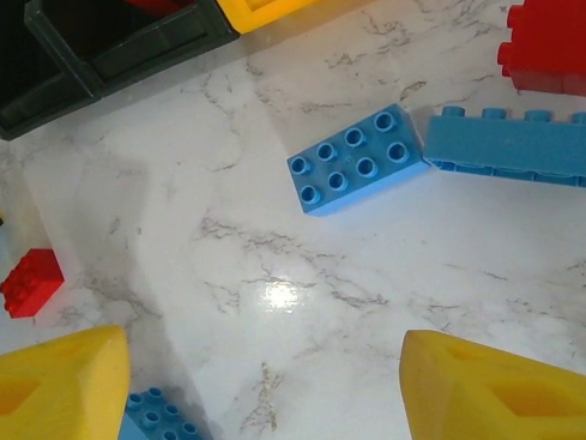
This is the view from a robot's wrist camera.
Would you disagree or agree with calling it a mistake to say the red lego @ (569, 47) is left of the gripper from the camera's view?
=> agree
Suppose the image is rotated 180 degrees. Which of the red lego @ (569, 47) or the long blue lego @ (538, 149) would end up nearer the bottom edge?
=> the red lego
If someone wants to set a spoon beside the red lego @ (569, 47) on the side opposite the gripper, which side, left or right, in the camera's view should they use?
=> right
